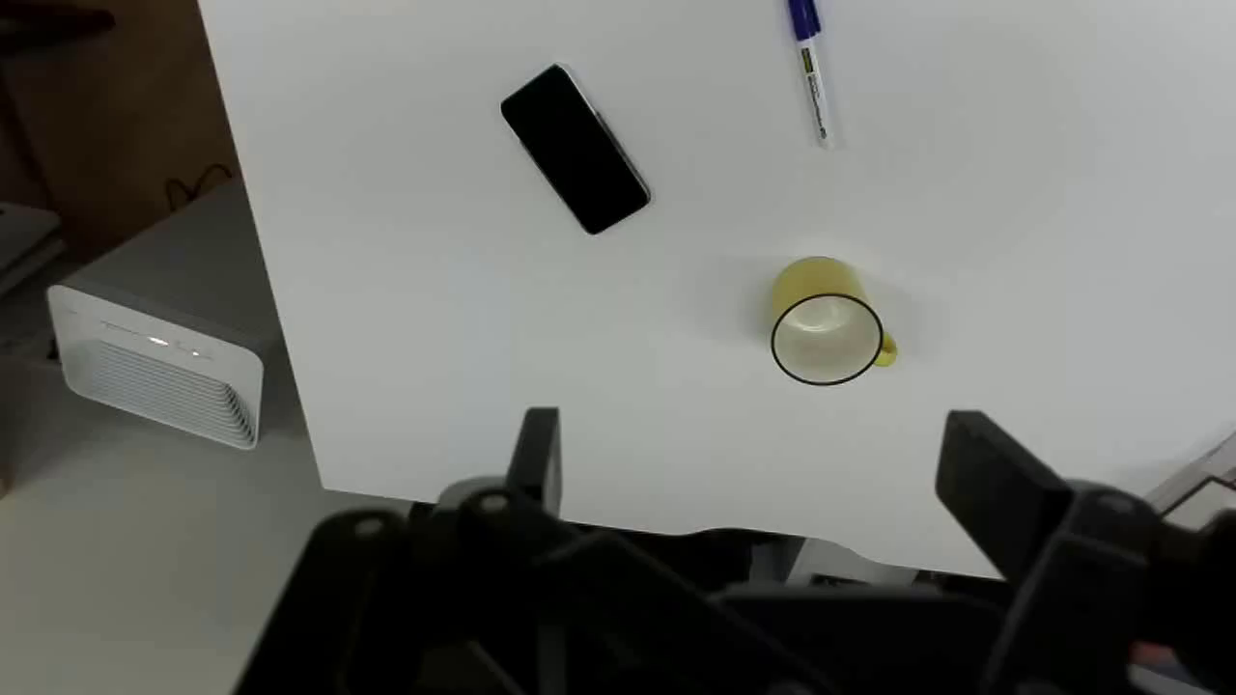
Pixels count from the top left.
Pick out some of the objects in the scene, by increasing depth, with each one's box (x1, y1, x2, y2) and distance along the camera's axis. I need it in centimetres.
- black smartphone: [501, 64, 650, 235]; 63.5 cm
- yellow mug: [770, 257, 897, 386]; 69.1 cm

